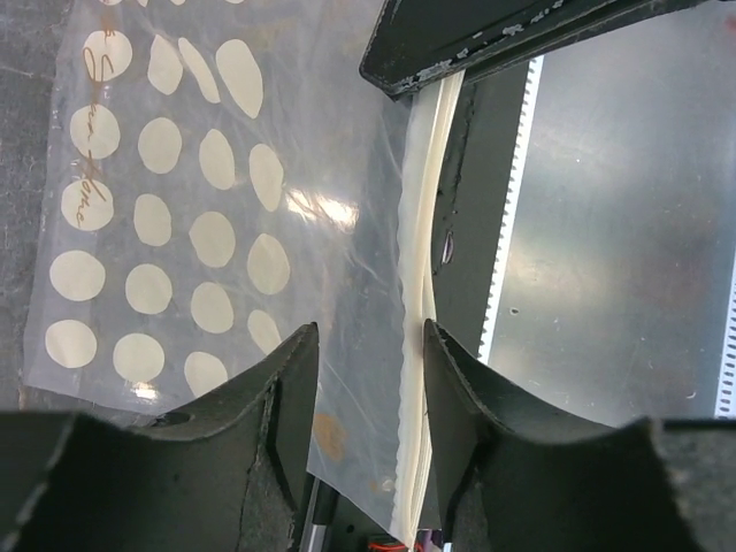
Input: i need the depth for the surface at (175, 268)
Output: ~0.297 m
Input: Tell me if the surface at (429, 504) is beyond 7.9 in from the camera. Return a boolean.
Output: True
